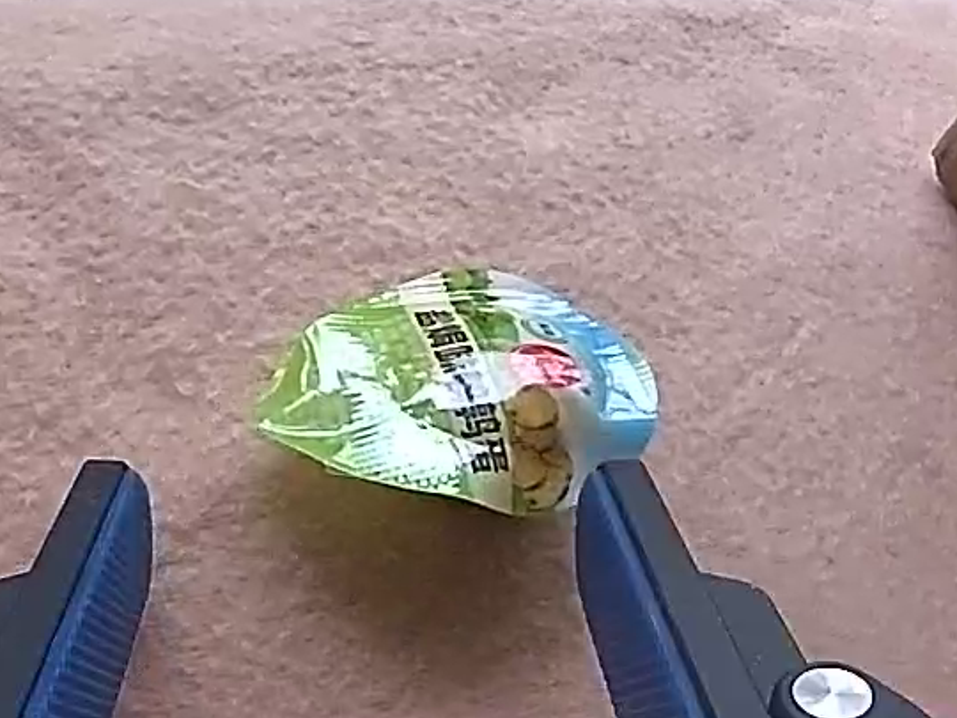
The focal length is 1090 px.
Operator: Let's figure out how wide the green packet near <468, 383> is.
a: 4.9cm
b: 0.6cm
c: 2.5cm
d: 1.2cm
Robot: a
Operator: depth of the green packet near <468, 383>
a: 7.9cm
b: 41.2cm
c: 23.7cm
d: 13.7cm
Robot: d
